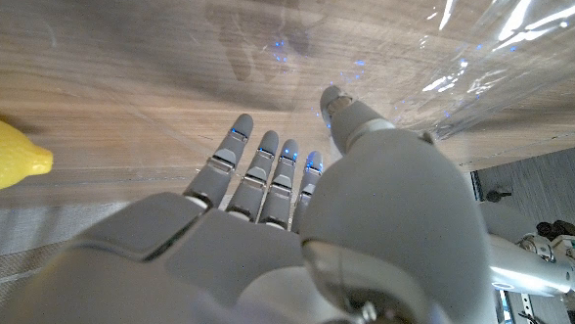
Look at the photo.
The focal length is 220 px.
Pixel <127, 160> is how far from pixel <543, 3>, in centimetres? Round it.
43 centimetres
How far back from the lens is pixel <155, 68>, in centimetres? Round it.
15 centimetres
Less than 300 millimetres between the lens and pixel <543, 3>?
Yes
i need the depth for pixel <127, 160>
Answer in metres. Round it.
0.31 metres
